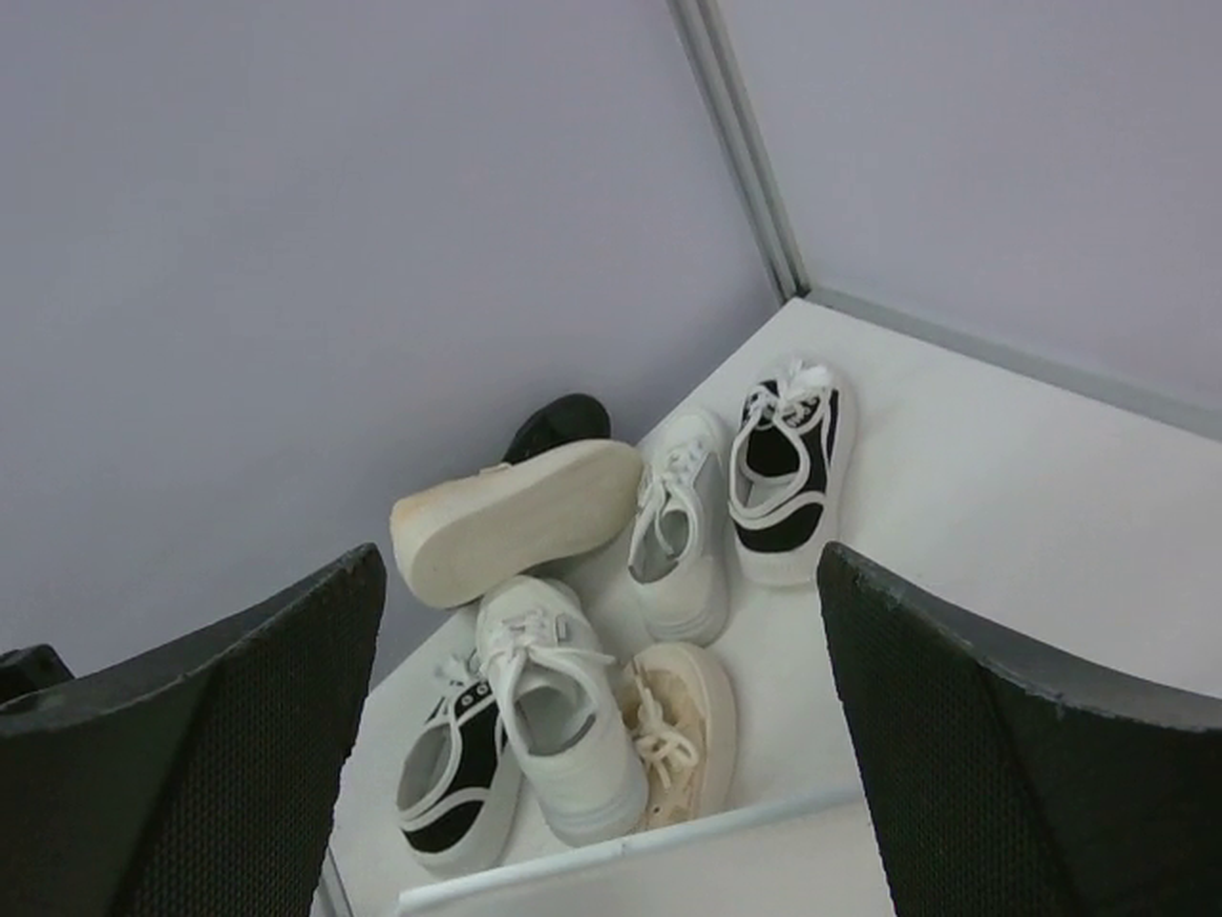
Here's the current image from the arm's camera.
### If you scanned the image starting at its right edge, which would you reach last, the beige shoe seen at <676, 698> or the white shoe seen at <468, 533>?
the white shoe

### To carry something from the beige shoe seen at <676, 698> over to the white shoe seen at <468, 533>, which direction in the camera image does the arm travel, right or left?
left

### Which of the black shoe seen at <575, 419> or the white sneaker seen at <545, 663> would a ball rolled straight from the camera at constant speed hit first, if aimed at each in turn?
the white sneaker

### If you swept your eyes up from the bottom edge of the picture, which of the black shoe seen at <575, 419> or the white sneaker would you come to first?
the white sneaker

